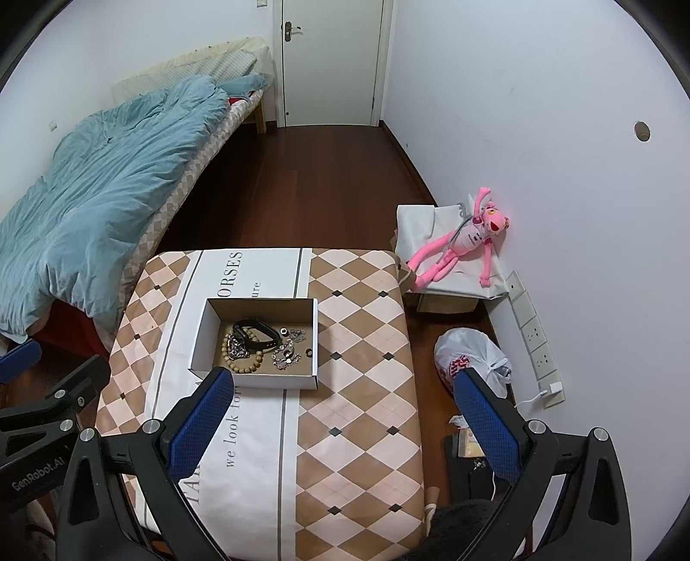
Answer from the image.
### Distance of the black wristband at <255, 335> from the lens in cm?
42.4 centimeters

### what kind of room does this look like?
it looks like a bedroom with a dark wooden floor and white walls.

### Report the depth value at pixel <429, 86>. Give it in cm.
106.9 centimeters

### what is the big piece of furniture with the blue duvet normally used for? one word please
sleeping

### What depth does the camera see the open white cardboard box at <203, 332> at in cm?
36.3 centimeters

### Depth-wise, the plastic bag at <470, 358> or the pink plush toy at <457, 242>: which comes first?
the plastic bag

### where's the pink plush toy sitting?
on a white-covered stand by the right wall

